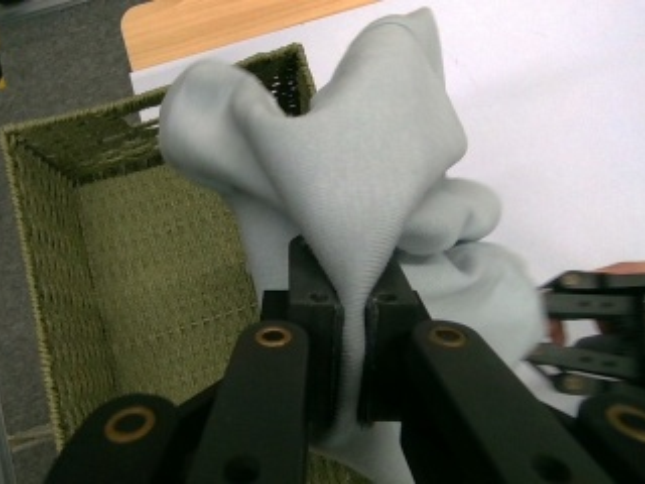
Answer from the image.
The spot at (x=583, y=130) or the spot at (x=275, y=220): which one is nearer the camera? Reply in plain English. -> Of the spot at (x=583, y=130) and the spot at (x=275, y=220), nearest the camera position is the spot at (x=275, y=220).
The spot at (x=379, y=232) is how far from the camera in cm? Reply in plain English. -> In camera coordinates, the spot at (x=379, y=232) has a depth of 9.2 centimeters.
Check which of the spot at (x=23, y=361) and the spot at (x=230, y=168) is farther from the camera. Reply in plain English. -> Between the spot at (x=23, y=361) and the spot at (x=230, y=168), the one lying at greater depth is the spot at (x=23, y=361).
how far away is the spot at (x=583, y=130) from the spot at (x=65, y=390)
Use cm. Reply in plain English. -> A straight line from the spot at (x=65, y=390) to the spot at (x=583, y=130) would be 55.7 centimeters long.
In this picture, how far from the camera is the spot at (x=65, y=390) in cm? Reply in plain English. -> Looking through the camera, the spot at (x=65, y=390) is about 31.7 centimeters away.
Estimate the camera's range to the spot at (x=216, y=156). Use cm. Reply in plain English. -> The z-distance from the camera to the spot at (x=216, y=156) is 11.4 centimeters.
